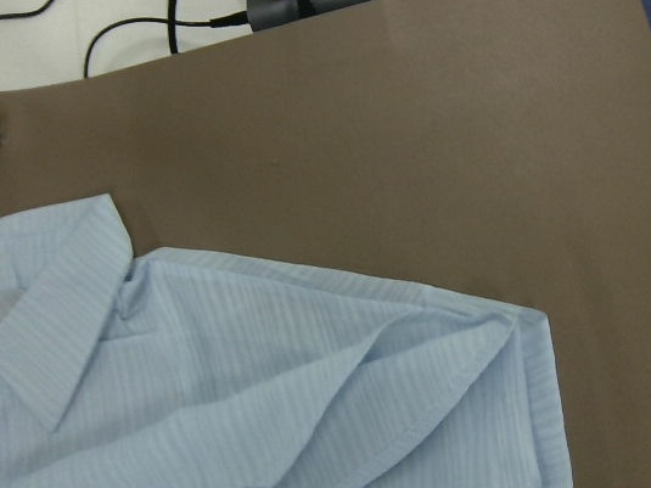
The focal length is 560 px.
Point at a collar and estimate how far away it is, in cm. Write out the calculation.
Pixel: (74, 247)
Edge pixels: (66, 203), (66, 410)
Size in pixels = 410 - 203 = 207 px
Real size ≈ 11.0 cm
Depth = focal length * real size / size in pixels = 560 * 11.0 / 207 = 29.8 cm
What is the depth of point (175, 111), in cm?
32.3
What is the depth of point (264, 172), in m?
0.309
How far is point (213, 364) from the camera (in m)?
0.288
